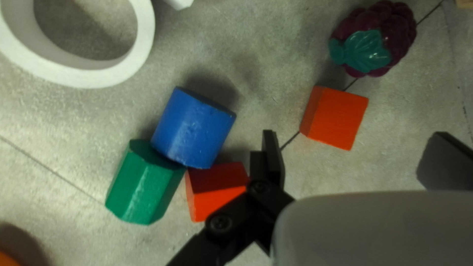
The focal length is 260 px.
Can I get the width of the orange-red cube? A rough figure will do. Say it as you would aloud. Answer: four centimetres
Estimate depth: the dark berry. A rough figure will do. Say it as you would aloud. Answer: sixteen centimetres
Depth reading at the orange-red cube? A rough figure will do. Say it as you would aloud. Answer: nineteen centimetres
